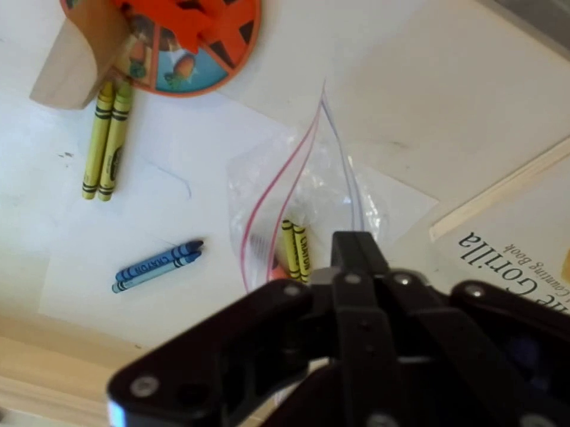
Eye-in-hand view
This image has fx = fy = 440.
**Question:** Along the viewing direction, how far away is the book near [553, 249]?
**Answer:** Roughly 0.284 m.

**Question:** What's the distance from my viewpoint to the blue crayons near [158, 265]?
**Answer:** The depth is 0.324 m.

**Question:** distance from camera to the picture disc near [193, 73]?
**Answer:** It's about 0.225 m away.

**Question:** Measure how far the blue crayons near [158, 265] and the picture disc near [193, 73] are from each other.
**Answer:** 0.157 m

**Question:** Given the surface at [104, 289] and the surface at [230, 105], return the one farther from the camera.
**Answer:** My answer is the surface at [104, 289].

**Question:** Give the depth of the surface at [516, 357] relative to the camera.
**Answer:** Close to 0.110 m.

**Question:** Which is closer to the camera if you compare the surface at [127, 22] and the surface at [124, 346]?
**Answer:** Looks like the surface at [127, 22].

